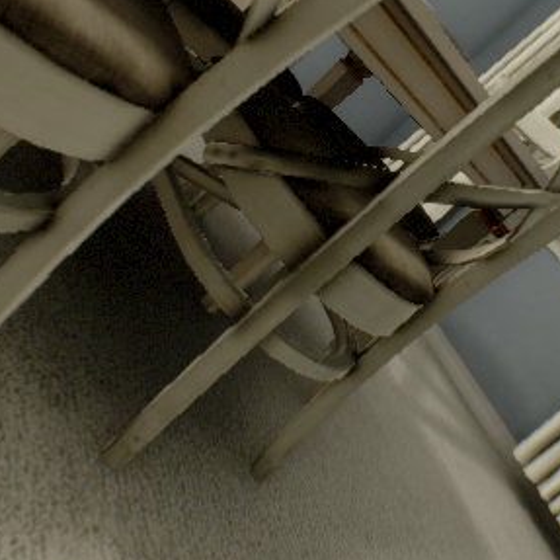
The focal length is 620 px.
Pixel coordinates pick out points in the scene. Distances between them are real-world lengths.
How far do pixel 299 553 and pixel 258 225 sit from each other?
0.61 meters

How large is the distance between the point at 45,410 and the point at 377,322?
1.59 feet

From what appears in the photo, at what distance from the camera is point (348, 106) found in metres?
3.34

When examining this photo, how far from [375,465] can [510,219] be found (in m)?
0.71

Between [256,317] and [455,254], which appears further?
[455,254]

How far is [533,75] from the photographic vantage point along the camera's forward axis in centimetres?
71

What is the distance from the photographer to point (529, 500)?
8.20 ft

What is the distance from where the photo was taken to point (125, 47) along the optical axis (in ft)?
1.96

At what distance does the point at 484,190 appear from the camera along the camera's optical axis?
2.76 ft

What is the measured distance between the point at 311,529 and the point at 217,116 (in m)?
0.88

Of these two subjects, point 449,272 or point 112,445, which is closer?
point 112,445

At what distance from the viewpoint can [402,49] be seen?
94 centimetres

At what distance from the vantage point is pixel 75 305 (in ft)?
3.85

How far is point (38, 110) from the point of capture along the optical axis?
0.58m

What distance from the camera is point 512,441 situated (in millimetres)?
2605

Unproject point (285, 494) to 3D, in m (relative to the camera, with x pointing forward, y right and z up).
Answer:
(1.29, 0.02, -0.38)

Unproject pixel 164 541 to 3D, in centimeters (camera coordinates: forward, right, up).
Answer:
(99, -15, -35)

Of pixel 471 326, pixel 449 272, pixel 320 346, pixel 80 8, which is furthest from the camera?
pixel 471 326

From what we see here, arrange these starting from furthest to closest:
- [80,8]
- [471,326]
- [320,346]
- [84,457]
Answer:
[471,326], [320,346], [84,457], [80,8]

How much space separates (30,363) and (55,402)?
69mm

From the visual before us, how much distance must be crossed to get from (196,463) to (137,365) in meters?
0.19

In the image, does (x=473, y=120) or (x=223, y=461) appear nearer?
(x=473, y=120)

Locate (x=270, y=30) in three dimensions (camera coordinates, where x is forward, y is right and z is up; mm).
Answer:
(628, -11, 264)
